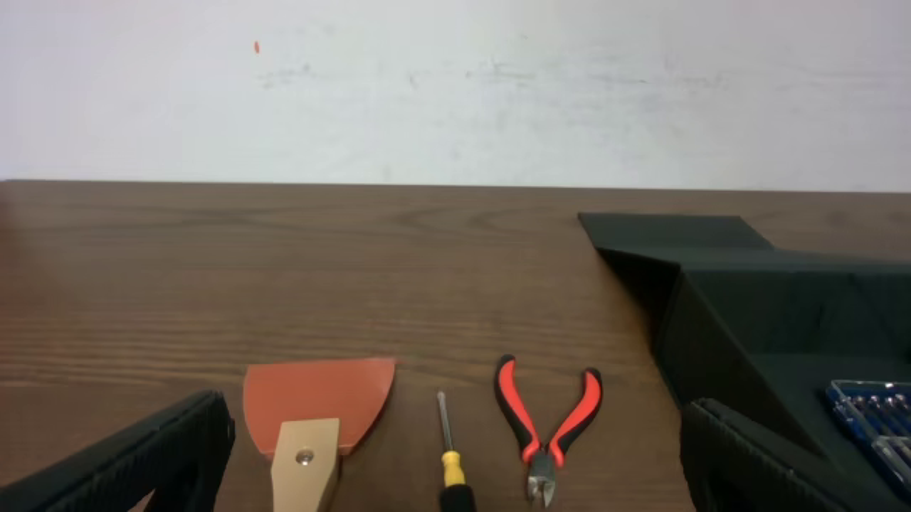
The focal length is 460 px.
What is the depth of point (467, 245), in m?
0.50
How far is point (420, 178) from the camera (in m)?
0.66
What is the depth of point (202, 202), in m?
0.58
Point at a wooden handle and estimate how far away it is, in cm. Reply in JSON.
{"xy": [305, 462], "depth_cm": 25.4}
